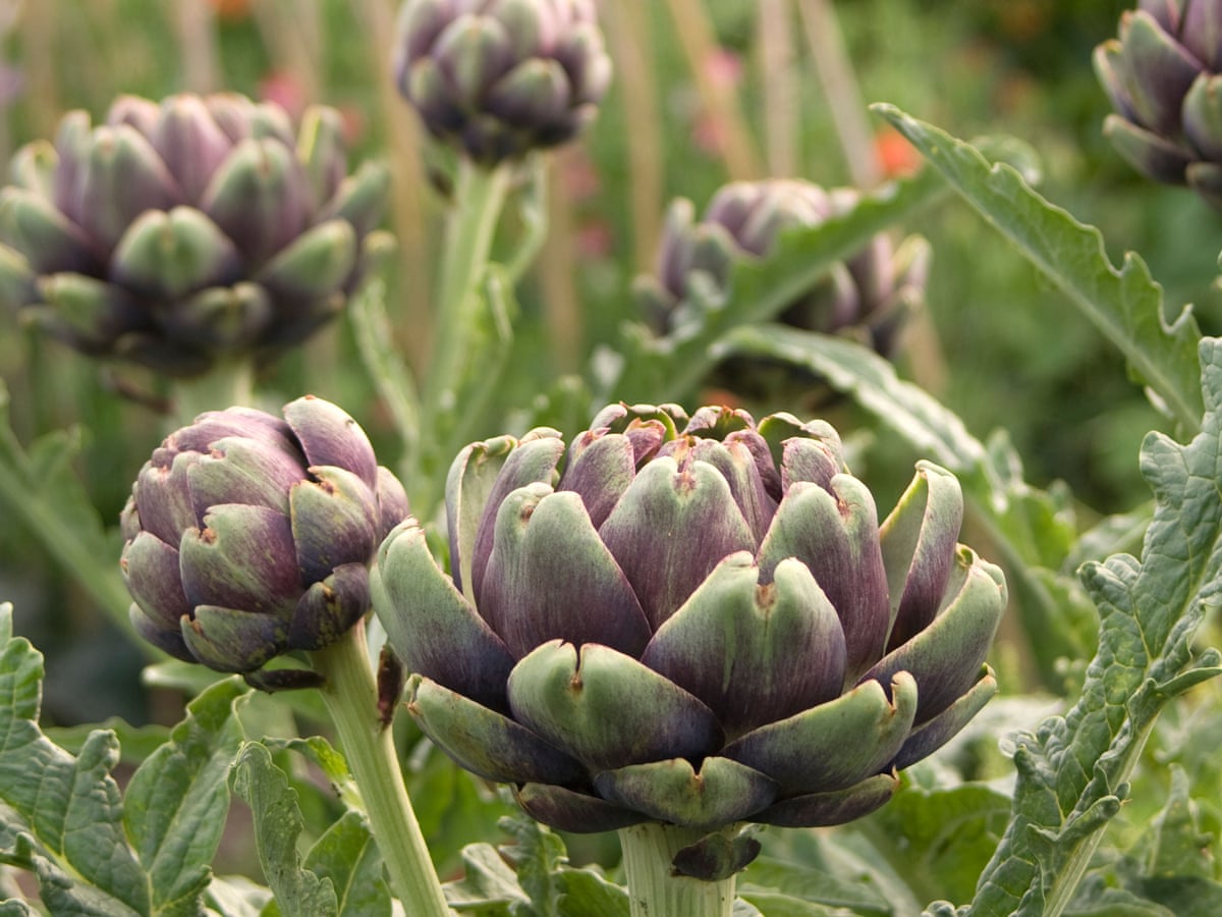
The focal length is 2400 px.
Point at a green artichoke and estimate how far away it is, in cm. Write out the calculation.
Position in the image: (688, 619)
Edges: (375, 610), (991, 635)
Apparent span = √((991 − 375)² + (635 − 610)²) = 617 px
Actual span ≈ 10.0 cm
Distance = focal length × actual span / apparent span = 2400 × 10.0 / 617 = 38.9 cm
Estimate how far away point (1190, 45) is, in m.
0.533
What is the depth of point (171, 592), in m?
0.433
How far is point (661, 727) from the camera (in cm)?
38.3
